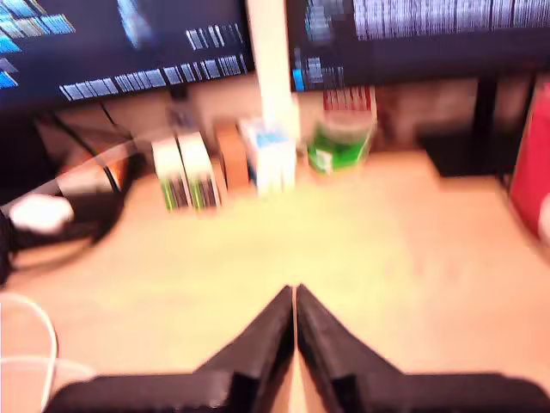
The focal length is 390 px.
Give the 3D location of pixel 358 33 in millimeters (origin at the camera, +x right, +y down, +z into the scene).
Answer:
(85, -208, 447)

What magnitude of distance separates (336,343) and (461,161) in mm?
484

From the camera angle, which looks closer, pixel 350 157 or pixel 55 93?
pixel 55 93

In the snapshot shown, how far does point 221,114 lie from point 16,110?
0.259m

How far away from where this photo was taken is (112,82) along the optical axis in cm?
44.9

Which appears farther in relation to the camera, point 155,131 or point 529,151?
point 155,131

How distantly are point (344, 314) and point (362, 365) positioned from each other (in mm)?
240

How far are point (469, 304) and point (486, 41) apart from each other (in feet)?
1.012

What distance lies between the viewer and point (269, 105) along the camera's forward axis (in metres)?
0.581

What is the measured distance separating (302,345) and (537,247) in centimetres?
33.6

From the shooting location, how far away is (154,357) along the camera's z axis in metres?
0.297

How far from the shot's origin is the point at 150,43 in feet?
1.465

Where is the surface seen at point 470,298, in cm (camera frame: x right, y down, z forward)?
(14.9, 6.7, 31.4)

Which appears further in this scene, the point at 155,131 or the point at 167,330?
the point at 155,131

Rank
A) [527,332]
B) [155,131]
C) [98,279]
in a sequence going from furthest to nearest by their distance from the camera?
[155,131], [98,279], [527,332]

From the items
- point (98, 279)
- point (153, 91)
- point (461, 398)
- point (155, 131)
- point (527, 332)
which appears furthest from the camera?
point (155, 131)

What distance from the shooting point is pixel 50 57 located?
416mm

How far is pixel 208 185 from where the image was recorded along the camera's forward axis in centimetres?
46.3

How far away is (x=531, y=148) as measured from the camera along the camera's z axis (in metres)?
0.382

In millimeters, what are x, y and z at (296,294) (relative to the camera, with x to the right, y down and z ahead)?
(4, 25, 122)

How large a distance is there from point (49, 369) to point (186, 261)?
14.5cm

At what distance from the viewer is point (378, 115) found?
60.9cm

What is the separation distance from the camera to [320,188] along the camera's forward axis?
1.644 ft
